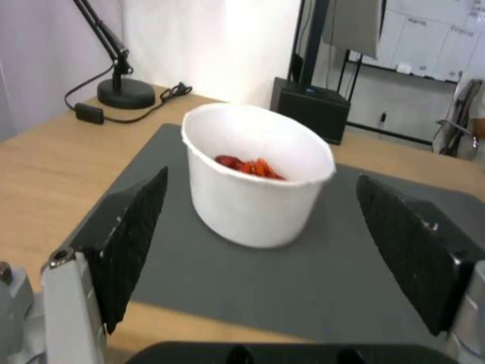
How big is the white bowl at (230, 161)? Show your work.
Real span ≈ 19.6 cm
Opposite edges: (182, 134), (312, 208)
Apparent span = sqrt((312 - 182)^2 + (208 - 134)^2) = 150 px
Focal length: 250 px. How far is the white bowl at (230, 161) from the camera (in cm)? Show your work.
Distance = focal length * real span / apparent span = 250 * 19.6 / 150 = 32.7 cm
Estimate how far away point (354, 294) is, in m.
0.320
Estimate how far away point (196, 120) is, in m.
0.406
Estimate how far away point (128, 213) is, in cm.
9.0
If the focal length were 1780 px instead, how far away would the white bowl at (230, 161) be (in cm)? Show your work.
Distance = focal length * real span / apparent span = 1780 * 19.6 / 150 = 232.6 cm
